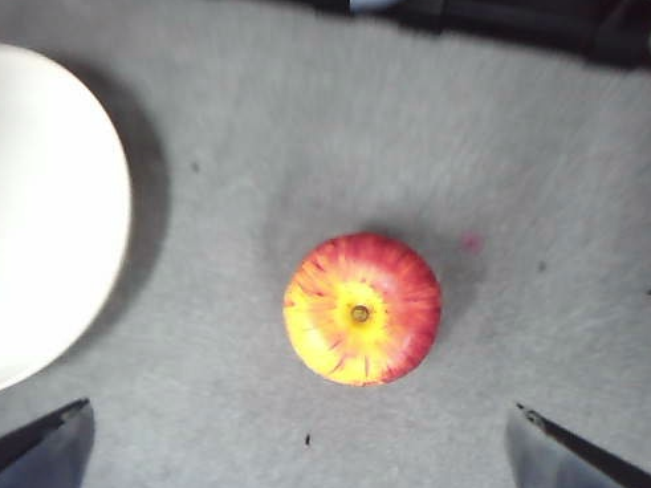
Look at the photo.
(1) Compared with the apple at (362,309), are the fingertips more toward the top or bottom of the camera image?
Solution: bottom
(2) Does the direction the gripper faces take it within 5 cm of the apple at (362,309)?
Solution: yes
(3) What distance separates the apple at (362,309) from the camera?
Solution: 25.4 cm
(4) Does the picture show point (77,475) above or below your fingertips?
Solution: below
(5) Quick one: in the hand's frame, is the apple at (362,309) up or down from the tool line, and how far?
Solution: 2.3 cm down
